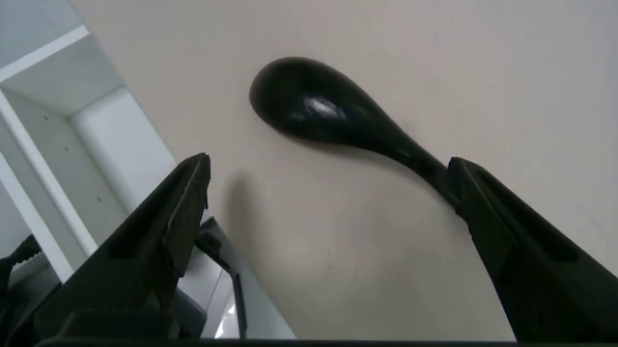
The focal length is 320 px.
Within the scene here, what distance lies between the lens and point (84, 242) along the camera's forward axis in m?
0.417

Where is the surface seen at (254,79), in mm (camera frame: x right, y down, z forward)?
(-28, -50, 169)

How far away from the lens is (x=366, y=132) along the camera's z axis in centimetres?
15.4

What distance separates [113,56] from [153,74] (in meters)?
0.024

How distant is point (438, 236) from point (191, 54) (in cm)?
17.1

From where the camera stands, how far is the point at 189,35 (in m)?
0.179

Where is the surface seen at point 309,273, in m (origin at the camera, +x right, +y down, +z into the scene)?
(0.001, 0.052, 0.161)

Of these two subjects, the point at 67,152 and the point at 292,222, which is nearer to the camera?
the point at 292,222

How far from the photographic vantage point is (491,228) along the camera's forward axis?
0.094 m

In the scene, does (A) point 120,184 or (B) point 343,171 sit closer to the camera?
(B) point 343,171

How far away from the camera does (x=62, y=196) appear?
1.410 feet

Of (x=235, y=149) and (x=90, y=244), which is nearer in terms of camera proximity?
(x=235, y=149)

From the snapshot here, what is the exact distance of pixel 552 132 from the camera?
199mm

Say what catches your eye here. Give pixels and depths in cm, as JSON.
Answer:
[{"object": "spoon", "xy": [323, 109], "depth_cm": 15.4}]

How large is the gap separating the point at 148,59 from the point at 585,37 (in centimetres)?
28.6

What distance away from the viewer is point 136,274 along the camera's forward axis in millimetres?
70

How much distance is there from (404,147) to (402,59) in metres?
0.071

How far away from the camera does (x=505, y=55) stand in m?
0.206
